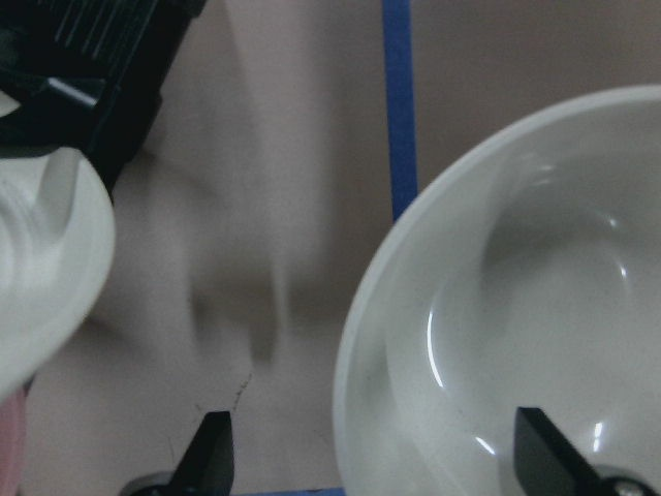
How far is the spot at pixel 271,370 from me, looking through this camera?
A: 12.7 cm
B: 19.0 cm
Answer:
B
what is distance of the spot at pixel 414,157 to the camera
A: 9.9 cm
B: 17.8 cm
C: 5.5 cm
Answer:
B
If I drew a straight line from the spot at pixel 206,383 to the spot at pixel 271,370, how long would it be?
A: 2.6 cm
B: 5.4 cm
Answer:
A
